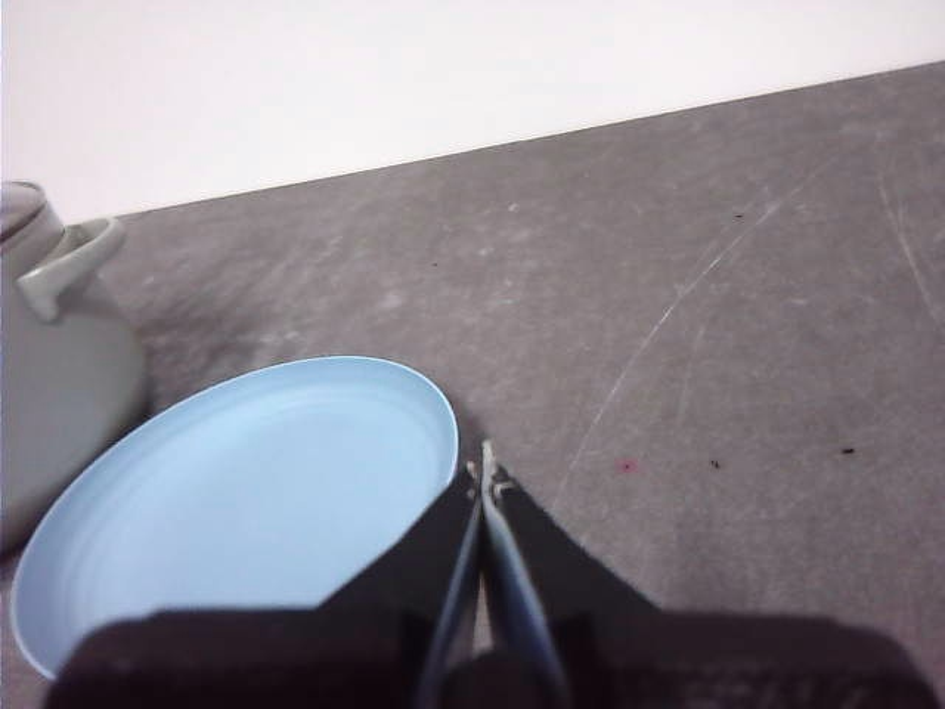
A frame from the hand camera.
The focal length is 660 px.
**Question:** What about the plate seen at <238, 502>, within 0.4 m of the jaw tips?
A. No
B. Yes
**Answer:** B

